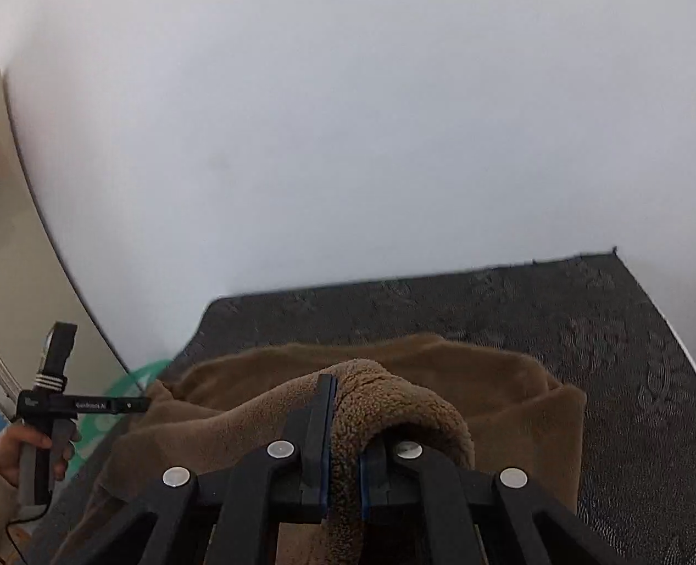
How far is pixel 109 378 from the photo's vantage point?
91.4 cm

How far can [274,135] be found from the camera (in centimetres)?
51.0

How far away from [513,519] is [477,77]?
53.0cm

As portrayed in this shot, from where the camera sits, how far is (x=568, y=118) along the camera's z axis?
1.277ft

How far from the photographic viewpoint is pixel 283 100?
0.476 m

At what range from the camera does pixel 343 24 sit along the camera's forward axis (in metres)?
0.402

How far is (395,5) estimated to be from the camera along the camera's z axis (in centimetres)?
36.8

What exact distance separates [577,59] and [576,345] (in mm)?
419

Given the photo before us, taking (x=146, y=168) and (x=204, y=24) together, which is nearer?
(x=204, y=24)

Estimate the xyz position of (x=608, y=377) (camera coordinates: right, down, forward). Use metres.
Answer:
(0.233, 0.084, 0.224)

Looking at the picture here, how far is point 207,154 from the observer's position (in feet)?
1.791

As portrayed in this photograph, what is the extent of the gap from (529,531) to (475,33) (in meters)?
0.553

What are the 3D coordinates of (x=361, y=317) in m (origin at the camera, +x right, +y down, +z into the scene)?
(0.018, 0.046, 0.448)

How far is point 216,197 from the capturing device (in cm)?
59.0

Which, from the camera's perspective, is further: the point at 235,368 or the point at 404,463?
the point at 235,368

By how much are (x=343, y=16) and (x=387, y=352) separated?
0.480 metres

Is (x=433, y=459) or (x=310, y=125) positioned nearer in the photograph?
(x=433, y=459)

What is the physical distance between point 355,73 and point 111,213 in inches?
25.27

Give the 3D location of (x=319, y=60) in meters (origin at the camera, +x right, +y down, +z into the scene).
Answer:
(-0.042, -0.343, 0.436)

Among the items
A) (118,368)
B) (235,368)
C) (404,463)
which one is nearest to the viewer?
(404,463)

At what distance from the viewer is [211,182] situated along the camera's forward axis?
574 millimetres

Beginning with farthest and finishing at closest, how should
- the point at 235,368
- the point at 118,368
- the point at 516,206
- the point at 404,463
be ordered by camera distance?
the point at 118,368
the point at 516,206
the point at 235,368
the point at 404,463

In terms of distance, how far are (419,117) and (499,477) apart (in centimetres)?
49.8
